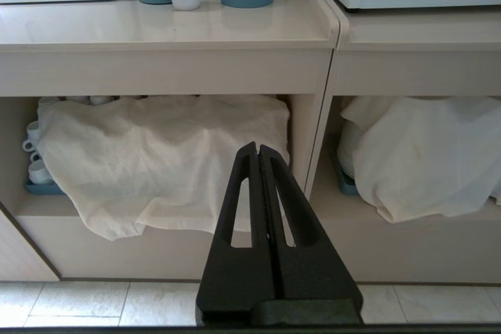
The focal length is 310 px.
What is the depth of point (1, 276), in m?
1.078
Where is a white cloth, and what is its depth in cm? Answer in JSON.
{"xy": [139, 153], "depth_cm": 81.3}
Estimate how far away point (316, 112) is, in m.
0.614
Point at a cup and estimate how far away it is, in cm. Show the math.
Position in the image: (40, 177)
Endpoints: (32, 163), (43, 184)
Size in pixels = √((43 - 32)² + (184 - 163)²) = 24 px
Actual size ≈ 7.0 cm
Distance = focal length · actual size / size in pixels = 310 · 7.0 / 24 = 90.4 cm
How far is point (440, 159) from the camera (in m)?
0.785
